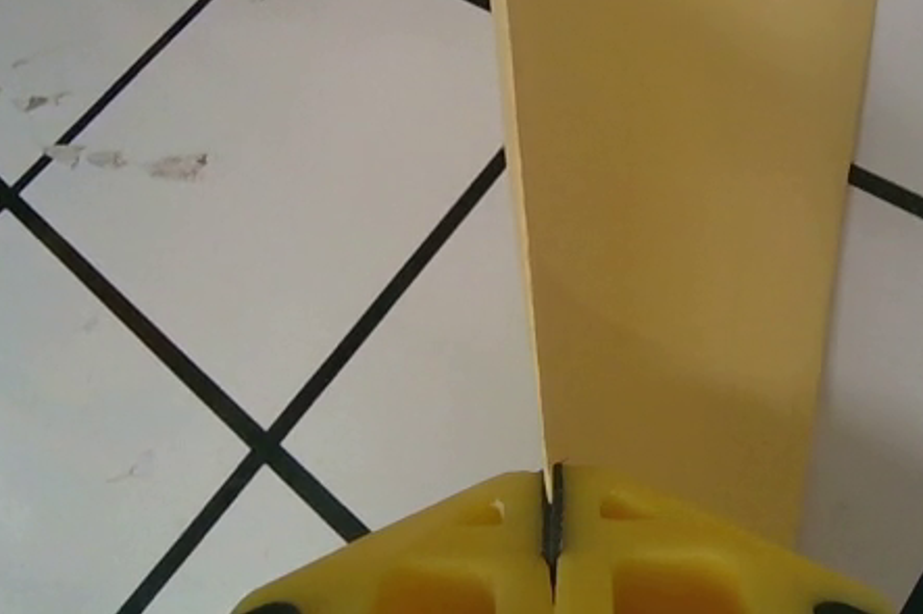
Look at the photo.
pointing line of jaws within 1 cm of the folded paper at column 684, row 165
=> nope
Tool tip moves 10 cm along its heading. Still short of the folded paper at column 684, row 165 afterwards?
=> nope
